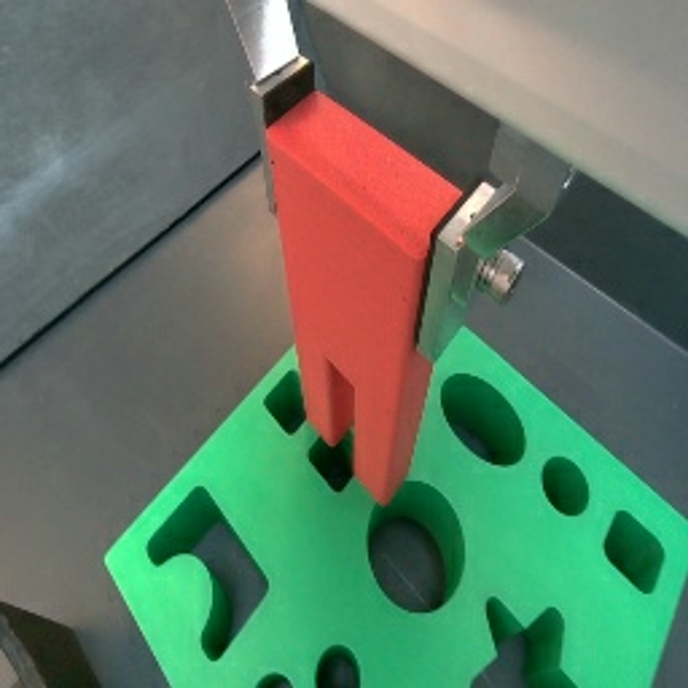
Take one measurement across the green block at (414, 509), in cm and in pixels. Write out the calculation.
Actual span ≈ 28.9 cm
Edge pixels: (146, 509), (670, 509)
Span in pixels = 670 - 146 = 524 px
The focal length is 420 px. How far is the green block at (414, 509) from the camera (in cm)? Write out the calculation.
Depth = focal length · actual span / span in pixels = 420 · 28.9 / 524 = 23.2 cm
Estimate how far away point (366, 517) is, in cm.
22.8
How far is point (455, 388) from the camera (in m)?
0.277
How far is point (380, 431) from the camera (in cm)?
17.5
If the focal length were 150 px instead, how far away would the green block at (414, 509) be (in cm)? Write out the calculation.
Depth = focal length · actual span / span in pixels = 150 · 28.9 / 524 = 8.3 cm
